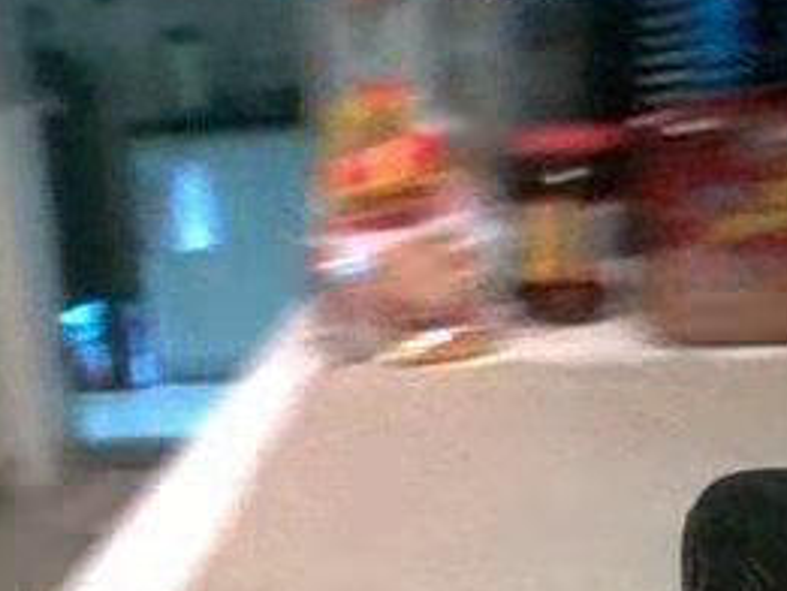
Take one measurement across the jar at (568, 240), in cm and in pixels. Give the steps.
True size ≈ 11.3 cm
Edges: (568, 125), (568, 321)
Size in pixels = 321 - 125 = 196 px
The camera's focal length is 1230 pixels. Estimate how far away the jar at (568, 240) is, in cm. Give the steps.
Distance from the camera = focal length · true size / size in pixels = 1230 · 11.3 / 196 = 70.9 cm
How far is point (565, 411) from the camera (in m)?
0.580
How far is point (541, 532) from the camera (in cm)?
46.5
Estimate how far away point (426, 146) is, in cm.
66.3
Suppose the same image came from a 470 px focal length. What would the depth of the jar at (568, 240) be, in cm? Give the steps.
Distance from the camera = focal length · true size / size in pixels = 470 · 11.3 / 196 = 27.1 cm
